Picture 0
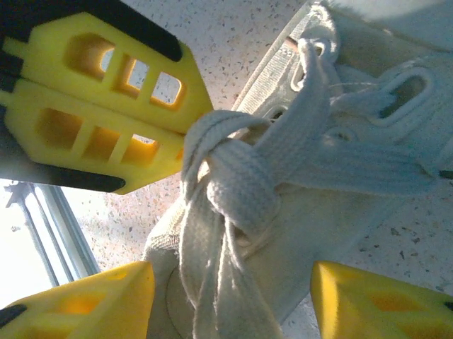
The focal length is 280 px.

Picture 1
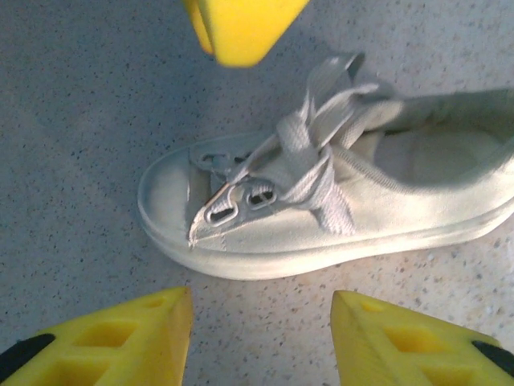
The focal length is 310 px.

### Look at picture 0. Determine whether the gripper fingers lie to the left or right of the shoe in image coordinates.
Left

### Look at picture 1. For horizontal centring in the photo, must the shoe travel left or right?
Left

